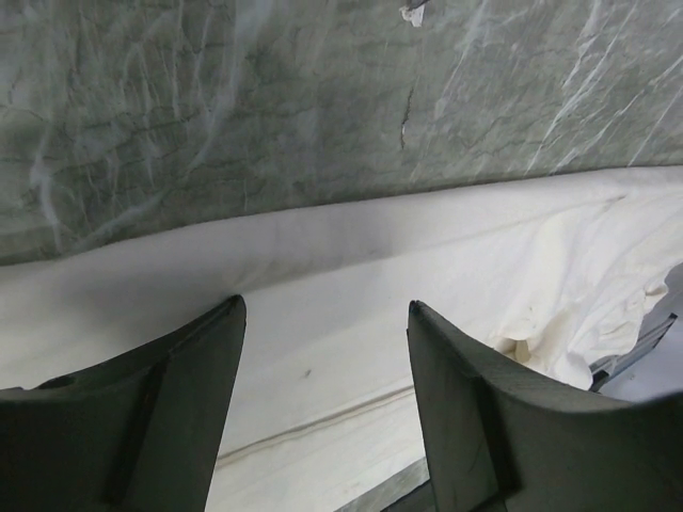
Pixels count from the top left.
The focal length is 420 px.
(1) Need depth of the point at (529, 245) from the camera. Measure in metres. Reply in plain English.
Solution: About 0.235 m.
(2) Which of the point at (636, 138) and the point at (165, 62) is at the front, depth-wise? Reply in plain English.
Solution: The point at (165, 62) is the nearer one.
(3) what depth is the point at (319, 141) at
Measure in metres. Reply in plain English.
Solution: I'd say 0.132 m.
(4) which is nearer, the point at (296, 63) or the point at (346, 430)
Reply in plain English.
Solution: The nearer one is the point at (296, 63).
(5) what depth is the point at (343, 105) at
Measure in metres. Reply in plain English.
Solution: About 0.130 m from the camera.
